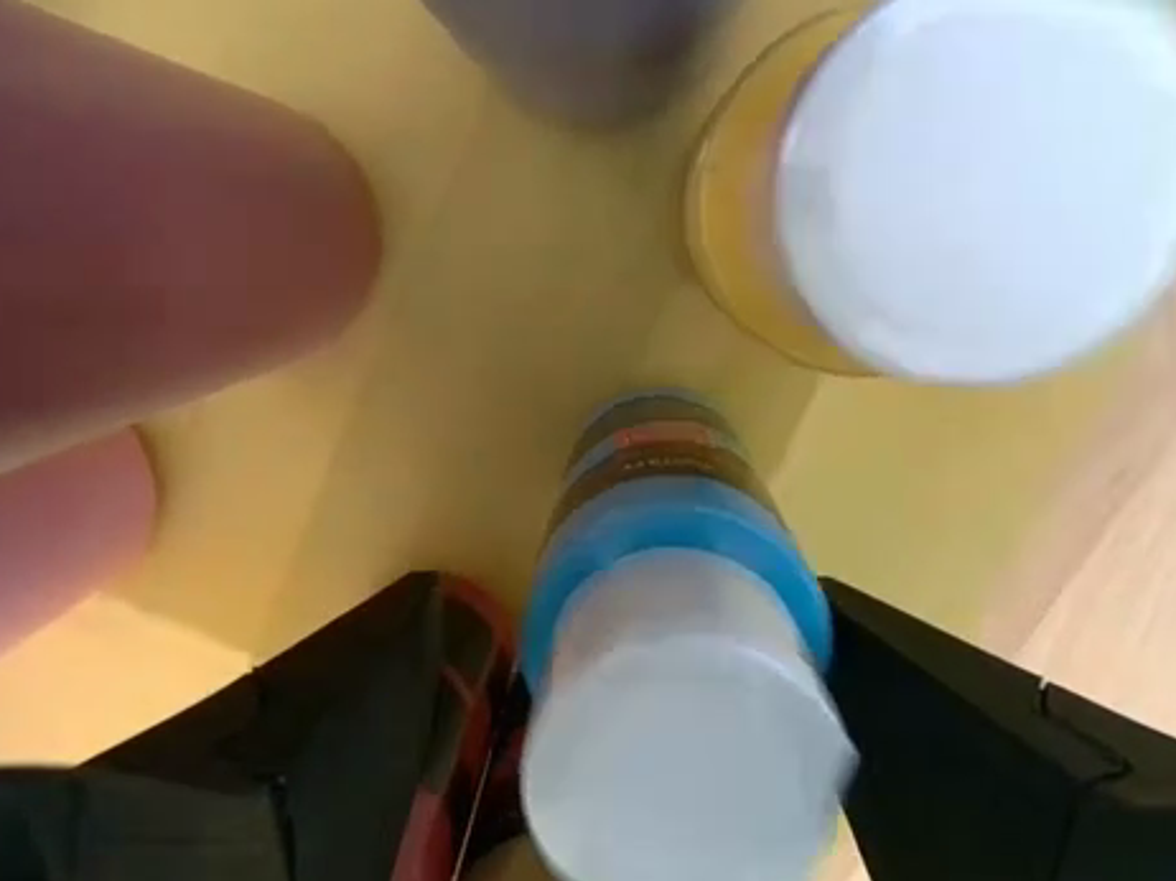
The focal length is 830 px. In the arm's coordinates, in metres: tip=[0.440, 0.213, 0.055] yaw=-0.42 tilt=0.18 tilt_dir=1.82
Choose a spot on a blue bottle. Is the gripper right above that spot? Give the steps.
Blue bottle: pixel (673, 635)
Where the gripper would land: (615, 610)
Gap right in the image ≈ 0.005 m
Gap up in the image ≈ 0.015 m (as if seen from straight overhead; perspective puts the point's pixel below the landing spot)
Image right, in the arm's axes = (cos(yaw), sin(yaw)) = (cos(-0.42), sin(-0.42)) = (0.913, -0.408)
Image up, in the arm's axes = (-sin(yaw), cos(yaw)) = (0.408, 0.913)
Move = gap right * image right + gap up * image up = 0.005 * (0.913, -0.408) + 0.015 * (0.408, 0.913) = (0.011, 0.012) m
Target = tip + move = (0.440, 0.213) + (0.011, 0.012) = (0.451, 0.225) m
Distance to move = sqrt(0.011^2 + 0.012^2) = 0.016 m
Lined up (within 0.02 m)? 0.016 < 0.02, so yes
